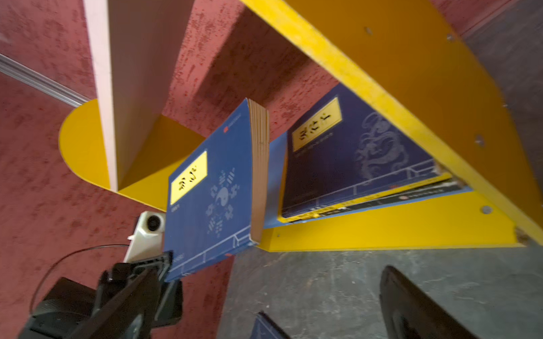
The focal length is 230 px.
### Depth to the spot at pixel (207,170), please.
About 0.244 meters.

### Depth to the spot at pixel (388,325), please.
About 0.090 meters.

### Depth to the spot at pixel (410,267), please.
About 0.322 meters.

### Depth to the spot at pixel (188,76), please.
About 0.576 meters.

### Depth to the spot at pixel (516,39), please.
About 0.313 meters.

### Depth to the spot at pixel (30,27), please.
About 0.529 meters.

